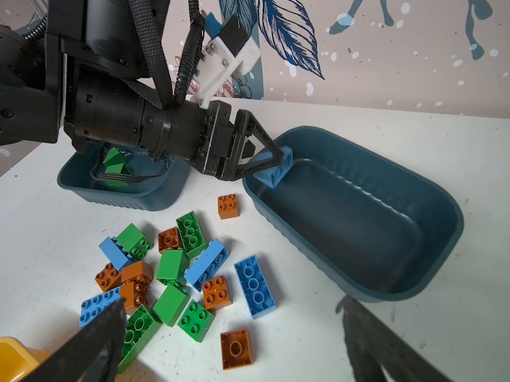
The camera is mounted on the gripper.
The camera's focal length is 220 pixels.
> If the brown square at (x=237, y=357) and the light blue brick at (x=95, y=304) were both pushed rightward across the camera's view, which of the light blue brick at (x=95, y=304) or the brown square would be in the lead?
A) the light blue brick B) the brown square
B
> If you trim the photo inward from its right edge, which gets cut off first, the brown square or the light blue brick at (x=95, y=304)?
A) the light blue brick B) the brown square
B
